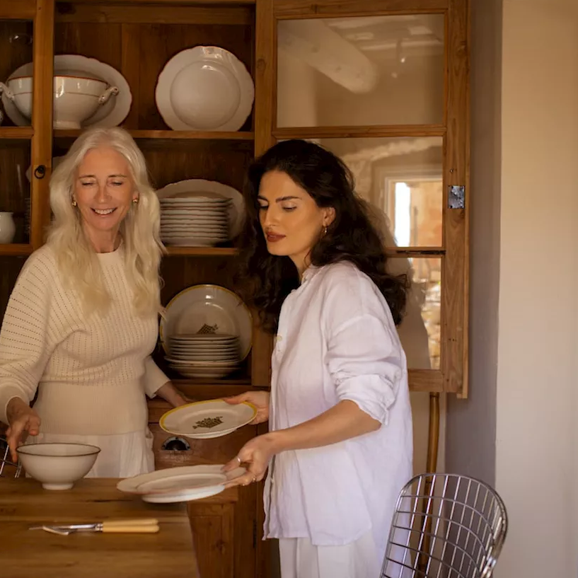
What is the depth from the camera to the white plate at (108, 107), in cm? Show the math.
Edge pixels: (55, 75), (122, 75)
Actual size parallel to the image plane ≈ 22.2 cm
Apparent size = 122 - 55 = 67 px
Focal length ≈ 910 px
Depth = focal length × actual size / apparent size = 910 × 22.2 / 67 = 301.5 cm
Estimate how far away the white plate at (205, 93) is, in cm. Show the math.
Edge pixels: (155, 89), (254, 89)
Actual size parallel to the image plane ≈ 32.2 cm
Apparent size = 254 - 155 = 99 px
Depth = focal length × actual size / apparent size = 910 × 32.2 / 99 = 296.0 cm
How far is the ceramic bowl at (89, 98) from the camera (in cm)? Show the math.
Edge pixels: (53, 93), (117, 92)
Actual size parallel to the image plane ≈ 19.8 cm
Apparent size = √((117 - 53)² + (93 - 92)²) = 64 px
Depth = focal length × actual size / apparent size = 910 × 19.8 / 64 = 281.5 cm
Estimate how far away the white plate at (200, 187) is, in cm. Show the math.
Edge pixels: (158, 189), (238, 234)
Actual size parallel to the image plane ≈ 30.1 cm
Apparent size = √((238 - 158)² + (234 - 189)²) = 92 px
Depth = focal length × actual size / apparent size = 910 × 30.1 / 92 = 297.7 cm
